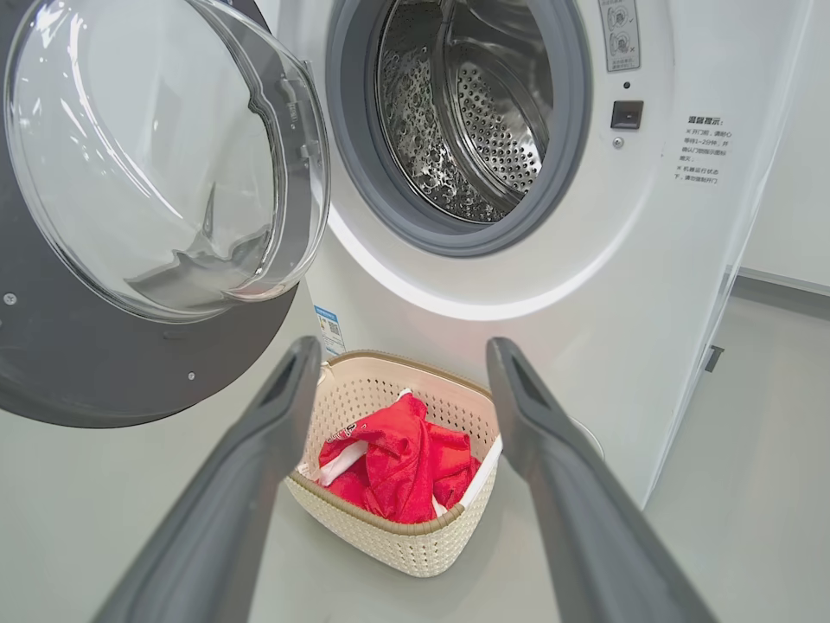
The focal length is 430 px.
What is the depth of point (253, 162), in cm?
35.5
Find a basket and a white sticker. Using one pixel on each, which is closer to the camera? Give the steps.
Basket: at (365, 377), depth: about 62.0 cm
White sticker: at (707, 137), depth: about 28.2 cm
Compare the depths: 28.2 < 62.0
Closer to the camera: white sticker
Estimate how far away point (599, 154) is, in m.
0.35
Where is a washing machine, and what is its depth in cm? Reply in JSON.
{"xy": [154, 189], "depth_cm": 29.8}
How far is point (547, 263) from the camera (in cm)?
42.6
